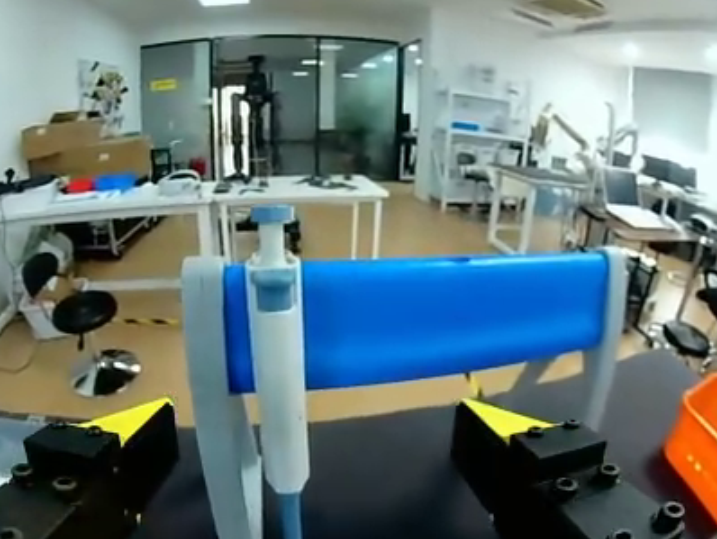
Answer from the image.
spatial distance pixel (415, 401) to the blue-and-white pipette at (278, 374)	1.52 m
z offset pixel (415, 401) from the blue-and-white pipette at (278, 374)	1.40 m
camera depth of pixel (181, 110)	4.97 m
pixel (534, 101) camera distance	4.38 m
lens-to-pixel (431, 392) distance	1.62 m
